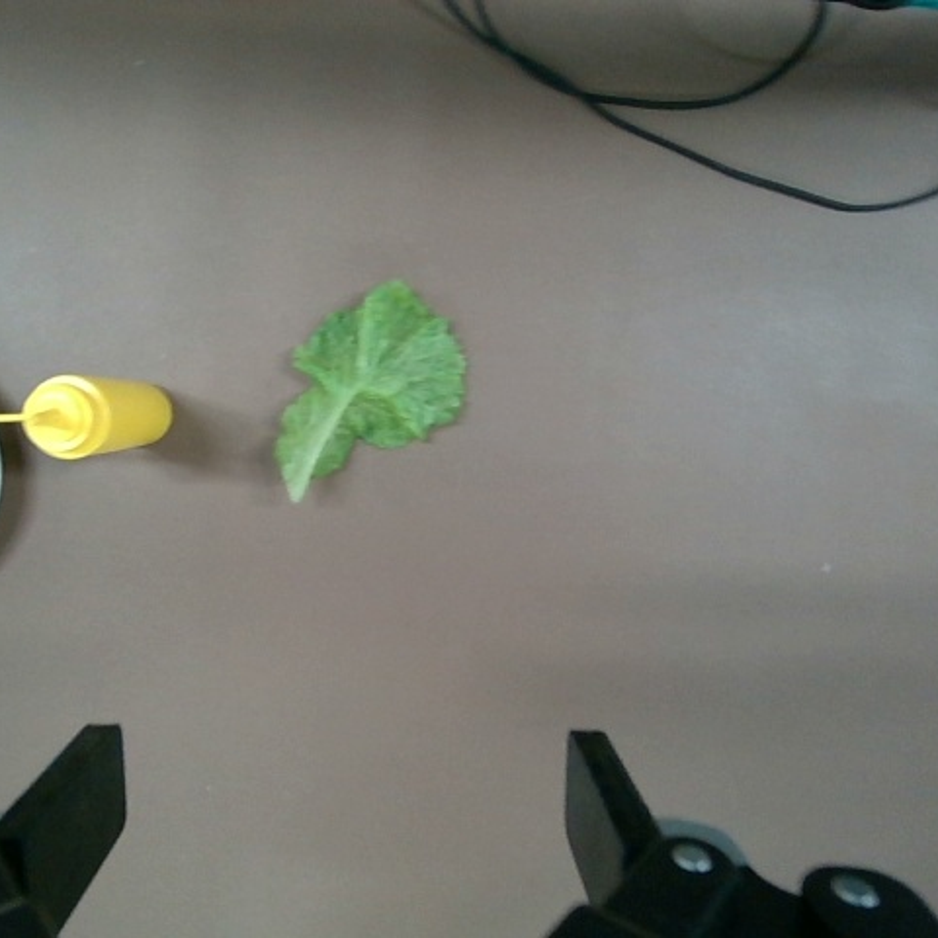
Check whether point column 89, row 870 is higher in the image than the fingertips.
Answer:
No.
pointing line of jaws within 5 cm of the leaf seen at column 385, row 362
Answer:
No.
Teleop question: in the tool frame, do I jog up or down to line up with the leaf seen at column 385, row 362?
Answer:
Up.
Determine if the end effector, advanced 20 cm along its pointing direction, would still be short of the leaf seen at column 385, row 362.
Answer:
Yes.
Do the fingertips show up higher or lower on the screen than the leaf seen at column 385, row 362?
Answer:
Lower.
